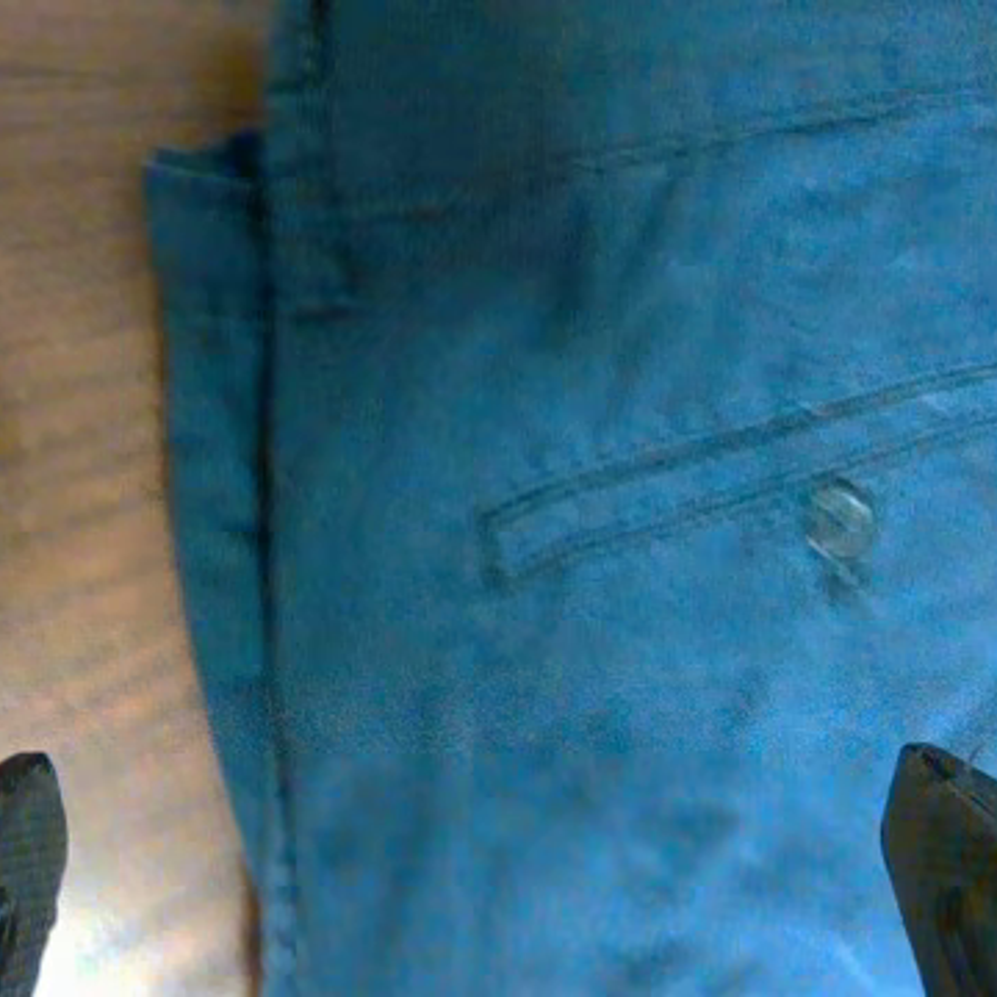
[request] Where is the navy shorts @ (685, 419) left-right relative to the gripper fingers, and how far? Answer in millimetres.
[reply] 42 mm to the right or so.
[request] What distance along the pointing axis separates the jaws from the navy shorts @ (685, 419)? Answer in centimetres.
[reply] About 9.2 cm.
